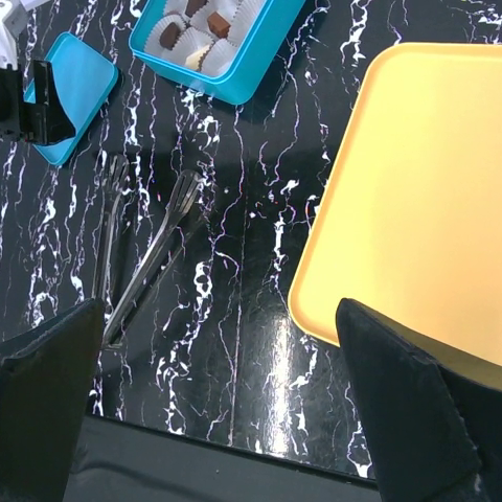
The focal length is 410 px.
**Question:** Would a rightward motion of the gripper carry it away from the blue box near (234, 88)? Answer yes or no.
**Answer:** no

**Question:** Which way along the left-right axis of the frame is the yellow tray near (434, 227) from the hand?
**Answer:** right

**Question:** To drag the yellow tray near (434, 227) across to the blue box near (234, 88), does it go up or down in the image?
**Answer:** up

